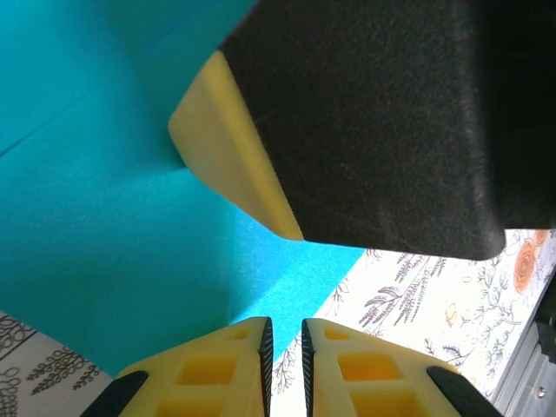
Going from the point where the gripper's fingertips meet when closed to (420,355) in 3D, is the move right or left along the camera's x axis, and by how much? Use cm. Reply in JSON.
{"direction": "right", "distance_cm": 2.7}

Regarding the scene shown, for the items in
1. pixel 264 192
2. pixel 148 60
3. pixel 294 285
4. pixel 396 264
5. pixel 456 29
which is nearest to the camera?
pixel 456 29

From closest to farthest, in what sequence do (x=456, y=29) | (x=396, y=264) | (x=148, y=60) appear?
1. (x=456, y=29)
2. (x=148, y=60)
3. (x=396, y=264)

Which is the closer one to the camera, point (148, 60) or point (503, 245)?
point (503, 245)

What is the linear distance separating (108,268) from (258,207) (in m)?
0.04

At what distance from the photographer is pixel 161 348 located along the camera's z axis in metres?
0.09

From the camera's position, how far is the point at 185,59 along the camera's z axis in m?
0.09

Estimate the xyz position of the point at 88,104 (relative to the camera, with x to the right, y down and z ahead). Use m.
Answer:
(-0.043, -0.023, 0.074)

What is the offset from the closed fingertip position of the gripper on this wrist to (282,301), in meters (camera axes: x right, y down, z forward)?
(-0.001, -0.003, 0.021)

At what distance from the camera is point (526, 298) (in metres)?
0.26

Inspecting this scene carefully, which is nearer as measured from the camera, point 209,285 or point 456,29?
point 456,29

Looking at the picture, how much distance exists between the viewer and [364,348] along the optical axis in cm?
7.0

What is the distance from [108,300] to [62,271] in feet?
0.04

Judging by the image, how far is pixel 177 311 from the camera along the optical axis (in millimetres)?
93

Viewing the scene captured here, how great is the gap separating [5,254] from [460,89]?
87mm

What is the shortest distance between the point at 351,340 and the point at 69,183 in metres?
0.07

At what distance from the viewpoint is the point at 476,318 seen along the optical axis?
20.9 centimetres

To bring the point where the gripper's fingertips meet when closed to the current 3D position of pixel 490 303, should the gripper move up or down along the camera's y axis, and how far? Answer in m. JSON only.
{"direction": "down", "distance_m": 0.028}

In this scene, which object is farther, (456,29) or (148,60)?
(148,60)

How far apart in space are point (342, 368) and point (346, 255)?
0.07 meters

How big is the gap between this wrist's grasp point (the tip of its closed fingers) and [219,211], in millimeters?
39

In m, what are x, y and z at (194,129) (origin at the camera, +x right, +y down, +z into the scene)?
(-0.017, -0.016, 0.066)

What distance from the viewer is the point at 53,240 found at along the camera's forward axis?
2.89 inches

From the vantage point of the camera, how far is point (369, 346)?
0.235ft

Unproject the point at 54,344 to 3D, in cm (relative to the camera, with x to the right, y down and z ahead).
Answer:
(-5.1, 3.0, 7.5)

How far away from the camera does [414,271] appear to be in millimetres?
161

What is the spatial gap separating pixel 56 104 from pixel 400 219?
73 millimetres
